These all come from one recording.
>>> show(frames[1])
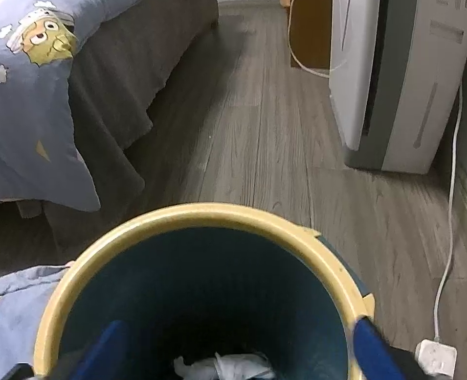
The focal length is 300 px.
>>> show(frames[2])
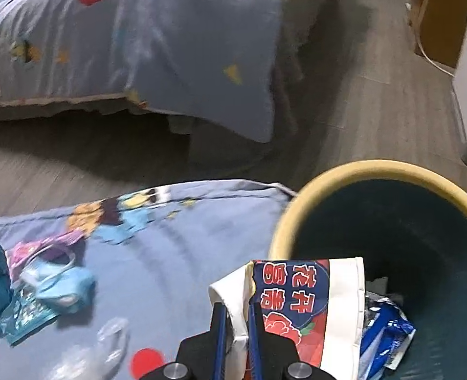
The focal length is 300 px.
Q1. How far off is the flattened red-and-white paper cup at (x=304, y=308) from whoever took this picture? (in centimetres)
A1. 12.5

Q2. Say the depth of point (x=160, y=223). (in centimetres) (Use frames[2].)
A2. 31.4

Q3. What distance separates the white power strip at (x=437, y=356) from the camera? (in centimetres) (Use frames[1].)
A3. 33.2

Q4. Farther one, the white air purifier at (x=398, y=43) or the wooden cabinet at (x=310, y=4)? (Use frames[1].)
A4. wooden cabinet

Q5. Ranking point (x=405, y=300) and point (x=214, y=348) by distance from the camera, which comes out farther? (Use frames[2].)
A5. point (x=405, y=300)

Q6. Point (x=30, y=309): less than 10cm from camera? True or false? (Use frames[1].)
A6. false

